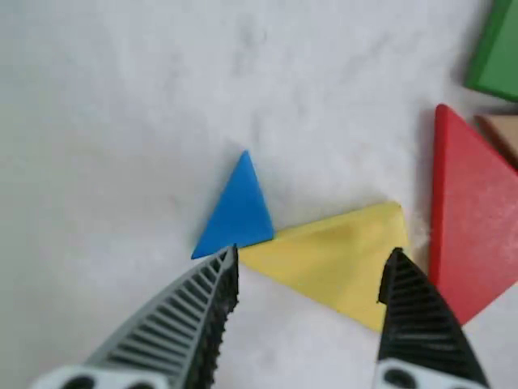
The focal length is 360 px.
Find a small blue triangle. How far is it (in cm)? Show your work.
Location: (237, 211)
Edge pixels: (216, 203), (273, 231)
Apparent size = sqrt((273 - 216)^2 + (231 - 203)^2) = 64 px
Actual size: about 2.4 cm
Distance from the camera = focal length * actual size / apparent size = 360 * 2.4 / 64 = 13.5 cm
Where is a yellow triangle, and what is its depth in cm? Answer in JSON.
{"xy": [335, 247], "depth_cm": 13.8}
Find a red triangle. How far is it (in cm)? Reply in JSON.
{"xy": [473, 236], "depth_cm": 13.2}
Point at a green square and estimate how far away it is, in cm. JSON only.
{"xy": [495, 49], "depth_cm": 11.4}
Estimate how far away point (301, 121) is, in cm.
13.2
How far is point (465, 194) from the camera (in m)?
0.128
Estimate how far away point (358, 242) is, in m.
0.137
